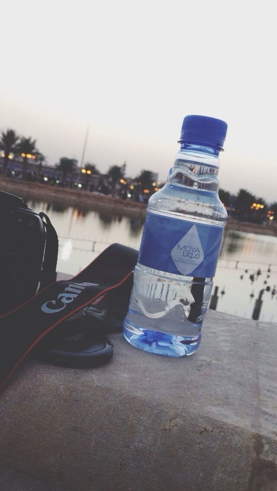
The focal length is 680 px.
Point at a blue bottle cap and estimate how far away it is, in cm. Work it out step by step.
Position in the image: (204, 131)
Endpoints: (181, 128), (225, 134)
Apparent size = √((225 - 181)² + (134 - 128)²) = 44 px
True size ≈ 2.8 cm
Distance from the camera = focal length × true size / apparent size = 680 × 2.8 / 44 = 43.3 cm
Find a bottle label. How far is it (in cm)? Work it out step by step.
Position in the image: (179, 246)
Endpoints: (142, 238), (218, 254)
Apparent size = √((218 - 142)² + (254 - 238)²) = 78 px
True size ≈ 4.8 cm
Distance from the camera = focal length × true size / apparent size = 680 × 4.8 / 78 = 41.8 cm
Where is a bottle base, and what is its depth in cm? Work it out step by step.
Position in the image: (159, 340)
Endpoints: (123, 333), (197, 349)
Apparent size = √((197 - 123)² + (349 - 333)²) = 76 px
True size ≈ 5.1 cm
Distance from the camera = focal length × true size / apparent size = 680 × 5.1 / 76 = 45.6 cm
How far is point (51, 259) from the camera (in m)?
0.471
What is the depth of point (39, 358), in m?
0.402
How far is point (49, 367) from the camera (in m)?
0.398
